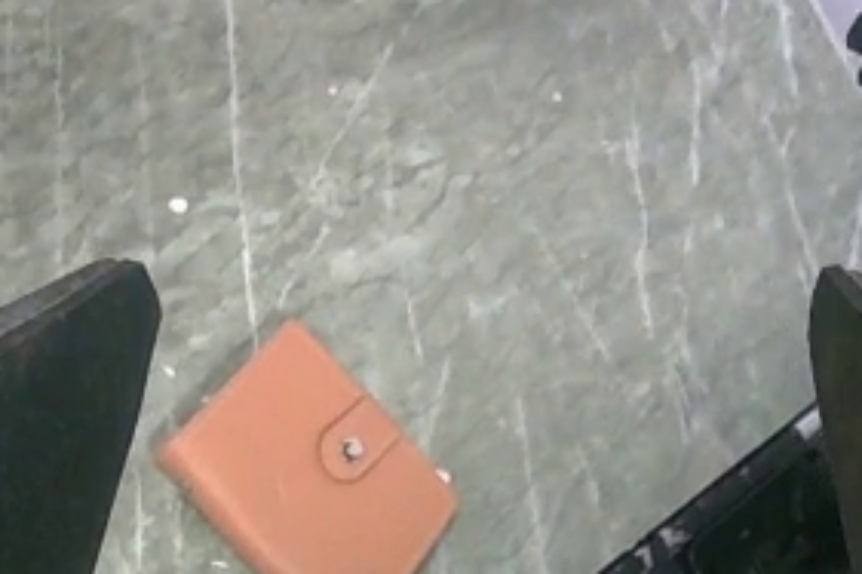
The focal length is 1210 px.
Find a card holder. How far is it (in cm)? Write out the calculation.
Pixel: (299, 465)
Edges: (246, 559), (391, 419)
Span in pixels = sqrt((391 - 246)^2 + (559 - 419)^2) = 202 px
Physical span ≈ 7.7 cm
Distance from the camera = focal length * physical span / span in pixels = 1210 * 7.7 / 202 = 46.1 cm
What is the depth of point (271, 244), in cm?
50.8
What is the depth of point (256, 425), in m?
0.456
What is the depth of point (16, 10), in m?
0.479
